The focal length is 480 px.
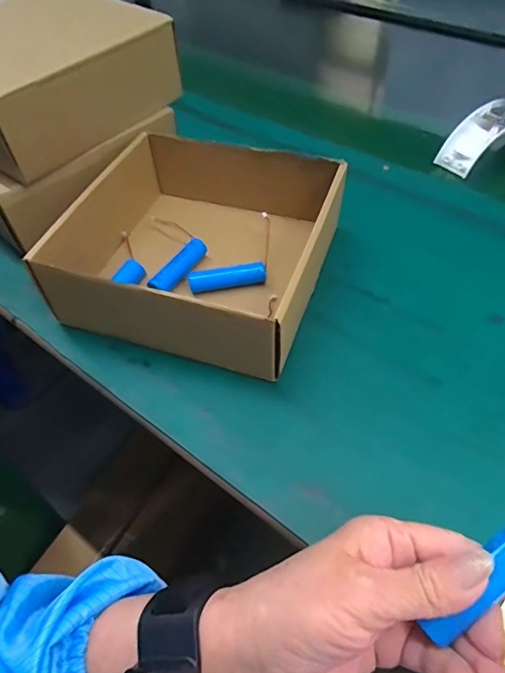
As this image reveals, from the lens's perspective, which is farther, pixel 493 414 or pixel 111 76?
pixel 111 76

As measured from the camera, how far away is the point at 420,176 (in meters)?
0.522

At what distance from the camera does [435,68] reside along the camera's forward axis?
1561 mm

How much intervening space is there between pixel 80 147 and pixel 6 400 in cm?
89.1

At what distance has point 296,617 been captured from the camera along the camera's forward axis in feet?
0.647

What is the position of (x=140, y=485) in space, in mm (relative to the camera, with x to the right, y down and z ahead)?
(-213, 283, 901)

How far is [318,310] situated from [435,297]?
10.1 centimetres

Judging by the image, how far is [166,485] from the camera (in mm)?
879

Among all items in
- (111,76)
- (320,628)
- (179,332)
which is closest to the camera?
(320,628)

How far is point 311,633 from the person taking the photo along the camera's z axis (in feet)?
0.634

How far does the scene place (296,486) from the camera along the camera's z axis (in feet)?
1.040

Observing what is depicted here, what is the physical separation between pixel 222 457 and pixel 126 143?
0.306 metres

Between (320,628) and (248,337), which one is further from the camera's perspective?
(248,337)

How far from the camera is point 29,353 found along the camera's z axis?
1070 millimetres

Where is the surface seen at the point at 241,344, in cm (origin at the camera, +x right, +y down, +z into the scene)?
(-0.8, 0.5, 33.7)

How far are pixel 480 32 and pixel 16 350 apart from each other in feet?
5.304

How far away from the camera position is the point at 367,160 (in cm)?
53.4

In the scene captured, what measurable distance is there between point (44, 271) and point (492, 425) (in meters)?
0.340

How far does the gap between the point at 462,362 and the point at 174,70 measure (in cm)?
37.9

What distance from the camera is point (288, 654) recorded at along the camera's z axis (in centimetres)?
19.8

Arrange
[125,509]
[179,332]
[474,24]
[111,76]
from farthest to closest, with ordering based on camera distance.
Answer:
[474,24] > [125,509] > [111,76] > [179,332]

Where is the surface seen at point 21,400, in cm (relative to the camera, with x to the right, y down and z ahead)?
(-55.9, 15.4, 115.1)

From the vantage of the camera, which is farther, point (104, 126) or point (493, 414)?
point (104, 126)
